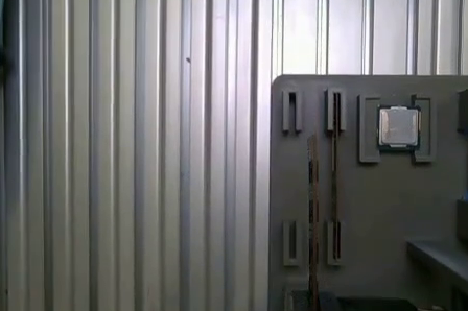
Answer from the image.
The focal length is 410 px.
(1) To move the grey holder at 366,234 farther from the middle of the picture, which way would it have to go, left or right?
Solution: right
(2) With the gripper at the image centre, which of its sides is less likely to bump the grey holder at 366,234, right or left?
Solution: left
